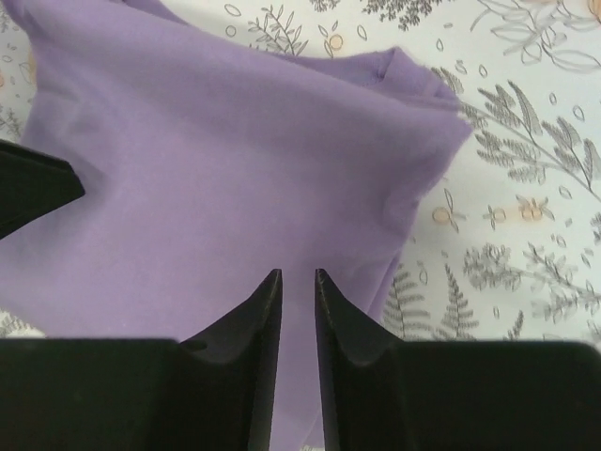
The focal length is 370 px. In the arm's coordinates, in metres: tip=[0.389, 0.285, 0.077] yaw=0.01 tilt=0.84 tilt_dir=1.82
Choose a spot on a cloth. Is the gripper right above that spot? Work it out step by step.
Cloth: at (230, 162)
Spot straight below the gripper: (318, 263)
Offset right in the image ≈ -0.046 m
Offset up in the image ≈ 0.051 m
Image right, in the arm's axes = (cos(yaw), sin(yaw)) = (cos(0.01), sin(0.01)) = (1.000, 0.010)
Image up, in the arm's axes = (-sin(yaw), cos(yaw)) = (-0.010, 1.000)
Move = offset right · image right + offset up · image up = -0.046 · (1.000, 0.010) + 0.051 · (-0.010, 1.000) = (-0.047, 0.051) m
Goal = tip + move = (0.389, 0.285) + (-0.047, 0.051) = (0.342, 0.336) m
Distance to move = √((-0.047)² + 0.051²) = 0.069 m
Lined up (within 0.02 m)? 0.069 ≥ 0.02, so no
